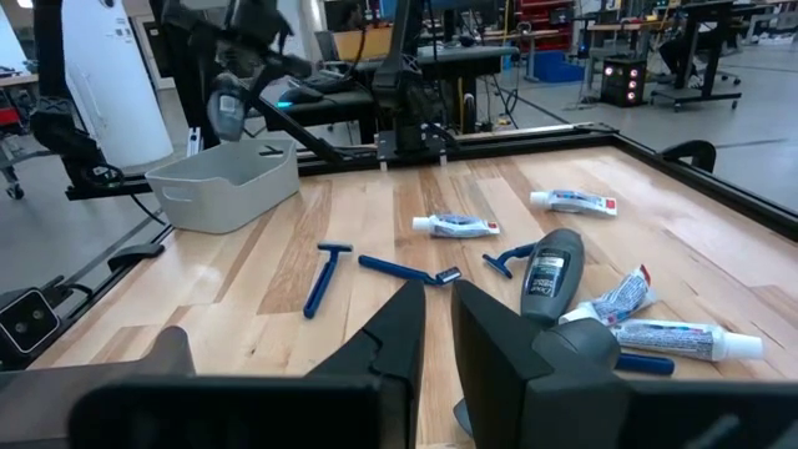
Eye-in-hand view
Query: If my eyes are on the handle at 380,266 and I'm where the camera is, should I glance left or right to spot the dark grey oblong plastic bottle at 552,276?
Result: right
Query: Suppose I rotate this shot 90° counterclockwise to make it portrait. Will the handle at 380,266 sit higher or lower in the frame than the dark grey oblong plastic bottle at 552,276?
Result: lower
